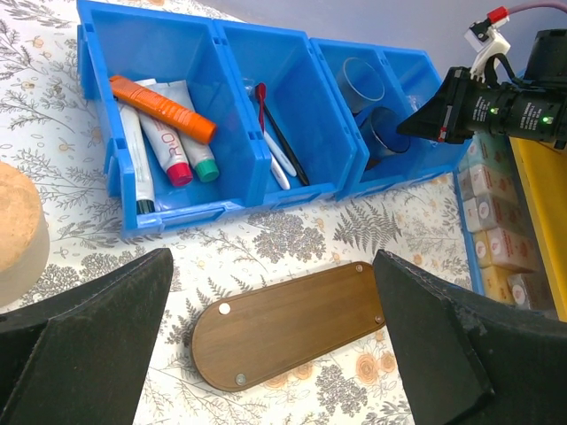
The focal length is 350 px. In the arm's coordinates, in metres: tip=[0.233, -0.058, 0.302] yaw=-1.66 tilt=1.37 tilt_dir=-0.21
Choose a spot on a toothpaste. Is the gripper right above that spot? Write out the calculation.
Toothpaste: at (162, 135)
Where the gripper would land: (147, 333)
Gap right in the picture ≈ -0.026 m, ignoring height (the point only appears right of the landing spot because of the viewpoint)
Gap up in the picture ≈ 0.232 m
Picture right, in the arm's axes = (cos(yaw), sin(yaw)) = (cos(-1.66), sin(-1.66)) = (-0.089, -0.996)
Picture up, in the arm's axes = (-sin(yaw), cos(yaw)) = (0.996, -0.089)
Move = gap right × picture right + gap up × picture up = -0.026 × (-0.089, -0.996) + 0.232 × (0.996, -0.089) = (0.233, 0.005) m
Goal = tip + move = (0.233, -0.058) + (0.233, 0.005) = (0.466, -0.053) m
Distance to move = √(0.233² + 0.005²) = 0.233 m
Lined up (within 0.02 m)? 0.233 ≥ 0.02, so no
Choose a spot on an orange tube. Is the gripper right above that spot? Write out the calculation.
Orange tube: at (164, 110)
Where the gripper would land: (147, 333)
Gap right in the picture ≈ -0.032 m, ignoring height (the point only appears right of the landing spot because of the viewpoint)
Gap up in the picture ≈ 0.252 m
Picture right, in the arm's axes = (cos(yaw), sin(yaw)) = (cos(-1.66), sin(-1.66)) = (-0.089, -0.996)
Picture up, in the arm's axes = (-sin(yaw), cos(yaw)) = (0.996, -0.089)
Move = gap right × picture right + gap up × picture up = -0.032 × (-0.089, -0.996) + 0.252 × (0.996, -0.089) = (0.254, 0.009) m
Goal = tip + move = (0.233, -0.058) + (0.254, 0.009) = (0.487, -0.049) m
Distance to move = √(0.254² + 0.009²) = 0.254 m
Lined up (within 0.02 m)? 0.254 ≥ 0.02, so no
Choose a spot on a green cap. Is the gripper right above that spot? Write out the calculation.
Green cap: at (207, 170)
Where the gripper would land: (147, 333)
Gap right in the picture ≈ 0.036 m
Gap up in the picture ≈ 0.197 m
Picture right, in the arm's axes = (cos(yaw), sin(yaw)) = (cos(-1.66), sin(-1.66)) = (-0.089, -0.996)
Picture up, in the arm's axes = (-sin(yaw), cos(yaw)) = (0.996, -0.089)
Move = gap right × picture right + gap up × picture up = 0.036 × (-0.089, -0.996) + 0.197 × (0.996, -0.089) = (0.193, -0.053) m
Goal = tip + move = (0.233, -0.058) + (0.193, -0.053) = (0.426, -0.111) m
Distance to move = √(0.193² + (-0.053)²) = 0.200 m
Lined up (within 0.02 m)? 0.200 ≥ 0.02, so no
